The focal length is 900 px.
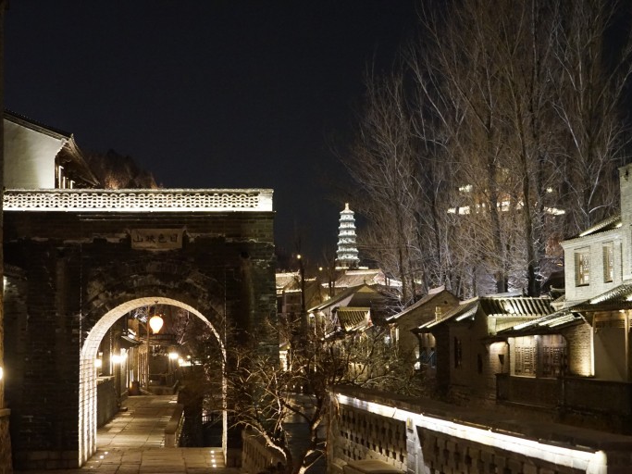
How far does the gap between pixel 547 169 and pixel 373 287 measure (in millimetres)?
36611

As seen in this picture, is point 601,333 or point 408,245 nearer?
point 601,333

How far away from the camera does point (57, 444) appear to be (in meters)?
22.7

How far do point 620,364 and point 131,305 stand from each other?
14.9 metres

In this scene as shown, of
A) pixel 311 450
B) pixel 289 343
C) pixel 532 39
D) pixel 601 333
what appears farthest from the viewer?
pixel 532 39

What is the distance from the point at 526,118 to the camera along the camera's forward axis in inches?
1281

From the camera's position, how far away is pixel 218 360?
74.6 feet

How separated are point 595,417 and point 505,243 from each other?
10.4 meters

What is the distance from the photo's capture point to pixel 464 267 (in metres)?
40.1

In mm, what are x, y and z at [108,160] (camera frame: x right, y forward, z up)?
(-17237, 74233, 6348)

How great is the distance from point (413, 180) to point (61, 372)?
67.3 ft

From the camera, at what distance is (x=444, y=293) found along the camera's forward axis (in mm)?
40943

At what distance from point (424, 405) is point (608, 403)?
19.3 metres

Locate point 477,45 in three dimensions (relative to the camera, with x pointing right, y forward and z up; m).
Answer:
(6.00, 33.51, 7.12)

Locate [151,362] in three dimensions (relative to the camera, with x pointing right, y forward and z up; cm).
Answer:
(-1102, 5977, -839)

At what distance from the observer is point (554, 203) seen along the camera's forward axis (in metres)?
34.0

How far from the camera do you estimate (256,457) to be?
62.8 feet

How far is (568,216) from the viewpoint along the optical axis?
34.6m

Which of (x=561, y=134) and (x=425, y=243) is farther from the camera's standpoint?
(x=425, y=243)

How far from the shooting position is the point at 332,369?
16.2 meters

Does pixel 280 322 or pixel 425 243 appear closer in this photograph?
pixel 280 322

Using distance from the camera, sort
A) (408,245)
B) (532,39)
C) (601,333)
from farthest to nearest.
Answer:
1. (408,245)
2. (532,39)
3. (601,333)

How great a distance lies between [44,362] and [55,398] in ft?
3.15
